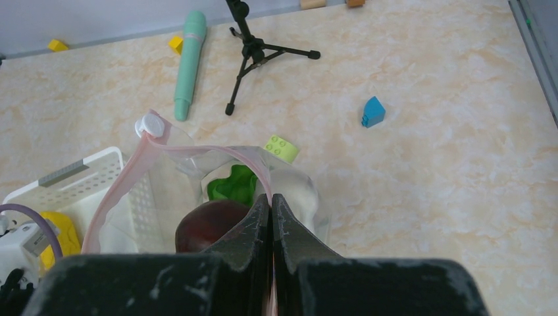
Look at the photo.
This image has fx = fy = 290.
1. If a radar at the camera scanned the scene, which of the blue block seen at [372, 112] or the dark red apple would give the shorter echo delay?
the dark red apple
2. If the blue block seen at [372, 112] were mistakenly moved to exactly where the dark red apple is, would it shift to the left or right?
left
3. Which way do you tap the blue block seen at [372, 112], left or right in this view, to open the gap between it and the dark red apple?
right
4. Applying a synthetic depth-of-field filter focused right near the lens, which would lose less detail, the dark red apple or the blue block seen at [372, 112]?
the dark red apple
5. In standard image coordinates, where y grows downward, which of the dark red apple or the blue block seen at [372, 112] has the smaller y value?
the blue block
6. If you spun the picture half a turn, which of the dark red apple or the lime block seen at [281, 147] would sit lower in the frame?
the lime block
